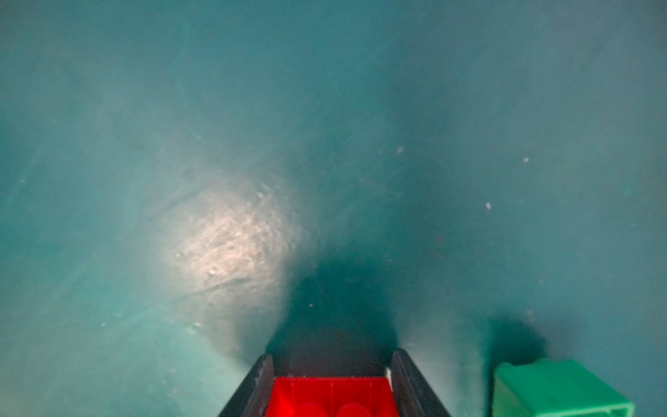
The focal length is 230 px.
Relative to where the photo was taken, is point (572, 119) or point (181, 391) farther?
point (181, 391)

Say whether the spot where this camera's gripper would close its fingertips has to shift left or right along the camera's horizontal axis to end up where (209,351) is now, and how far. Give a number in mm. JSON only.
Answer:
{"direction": "left", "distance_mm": 47}

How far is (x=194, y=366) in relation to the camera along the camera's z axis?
0.311ft

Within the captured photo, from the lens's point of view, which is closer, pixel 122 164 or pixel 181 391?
pixel 122 164

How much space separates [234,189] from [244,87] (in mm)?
30

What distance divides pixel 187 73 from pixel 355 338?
0.104 meters

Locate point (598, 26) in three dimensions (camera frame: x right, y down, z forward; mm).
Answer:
(82, -57, 71)

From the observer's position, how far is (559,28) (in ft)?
0.233

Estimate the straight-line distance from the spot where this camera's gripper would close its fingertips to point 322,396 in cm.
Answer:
1.0

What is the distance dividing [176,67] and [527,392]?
15.4 centimetres

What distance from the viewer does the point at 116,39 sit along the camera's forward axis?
0.227ft

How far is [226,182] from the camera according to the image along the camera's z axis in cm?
7.9

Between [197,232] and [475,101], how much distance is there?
0.334 ft

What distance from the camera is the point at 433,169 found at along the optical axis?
0.261 feet

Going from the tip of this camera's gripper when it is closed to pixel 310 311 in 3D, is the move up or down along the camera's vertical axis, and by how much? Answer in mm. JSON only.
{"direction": "up", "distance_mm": 21}

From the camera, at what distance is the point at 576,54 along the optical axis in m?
0.073

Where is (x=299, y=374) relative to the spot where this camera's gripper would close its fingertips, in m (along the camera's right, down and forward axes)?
(-0.011, 0.005, 0.002)

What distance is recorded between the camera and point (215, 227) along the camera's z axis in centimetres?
8.2

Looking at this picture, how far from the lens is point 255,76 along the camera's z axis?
0.072 metres

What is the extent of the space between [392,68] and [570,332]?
11.9 centimetres

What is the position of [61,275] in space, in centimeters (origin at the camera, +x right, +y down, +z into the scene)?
(-9.8, 1.6, 8.5)

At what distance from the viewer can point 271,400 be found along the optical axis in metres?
0.083

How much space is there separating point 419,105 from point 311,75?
0.036 metres

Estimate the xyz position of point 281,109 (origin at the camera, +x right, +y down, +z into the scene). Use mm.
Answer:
(-15, -35, 74)

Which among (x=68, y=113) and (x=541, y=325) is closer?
(x=68, y=113)
